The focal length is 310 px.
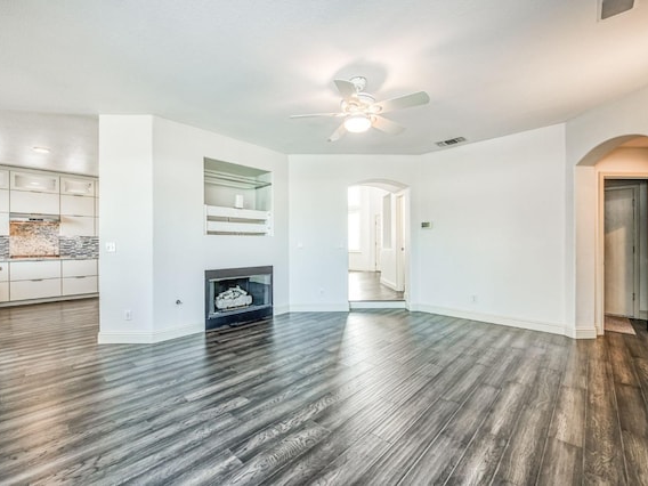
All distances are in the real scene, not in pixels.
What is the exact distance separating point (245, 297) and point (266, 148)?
2519 millimetres

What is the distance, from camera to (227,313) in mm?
4635

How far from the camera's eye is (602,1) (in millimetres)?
2076

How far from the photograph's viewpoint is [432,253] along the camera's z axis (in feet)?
18.4

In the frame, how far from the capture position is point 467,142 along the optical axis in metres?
5.01

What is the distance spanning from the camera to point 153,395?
8.13 ft

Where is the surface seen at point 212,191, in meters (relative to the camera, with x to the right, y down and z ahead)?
(-1.90, -0.88, 5.16)

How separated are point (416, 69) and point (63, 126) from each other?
4.59 metres

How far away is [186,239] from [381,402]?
3227 mm

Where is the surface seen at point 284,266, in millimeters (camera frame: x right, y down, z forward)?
(-718, 417, 5474)

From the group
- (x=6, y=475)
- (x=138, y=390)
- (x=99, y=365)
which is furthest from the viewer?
(x=99, y=365)

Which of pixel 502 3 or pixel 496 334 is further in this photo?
pixel 496 334

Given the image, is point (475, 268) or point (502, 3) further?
point (475, 268)

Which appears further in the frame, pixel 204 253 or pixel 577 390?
pixel 204 253

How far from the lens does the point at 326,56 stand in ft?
8.47

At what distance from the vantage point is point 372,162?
568 centimetres

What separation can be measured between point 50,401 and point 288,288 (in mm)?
3550

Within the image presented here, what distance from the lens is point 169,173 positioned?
4015mm

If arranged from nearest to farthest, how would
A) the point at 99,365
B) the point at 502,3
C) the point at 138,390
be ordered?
the point at 502,3
the point at 138,390
the point at 99,365

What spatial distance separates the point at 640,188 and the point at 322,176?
5019mm

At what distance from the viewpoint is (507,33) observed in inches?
93.6

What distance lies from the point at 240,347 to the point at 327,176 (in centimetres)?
332

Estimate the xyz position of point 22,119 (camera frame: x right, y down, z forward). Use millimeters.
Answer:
(-3918, -1604, 3827)
